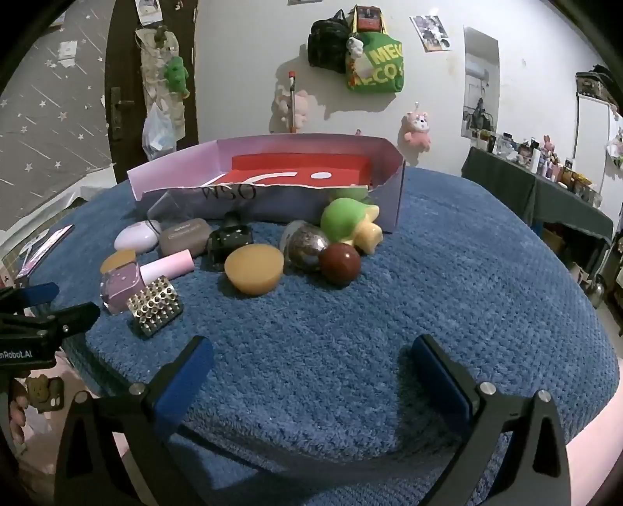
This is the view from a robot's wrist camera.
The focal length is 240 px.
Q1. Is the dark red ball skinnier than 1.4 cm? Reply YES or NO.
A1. NO

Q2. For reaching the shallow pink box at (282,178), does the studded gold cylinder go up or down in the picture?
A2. up

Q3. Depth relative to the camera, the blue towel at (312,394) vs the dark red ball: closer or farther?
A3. closer

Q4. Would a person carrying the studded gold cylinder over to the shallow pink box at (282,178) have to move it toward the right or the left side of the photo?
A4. right

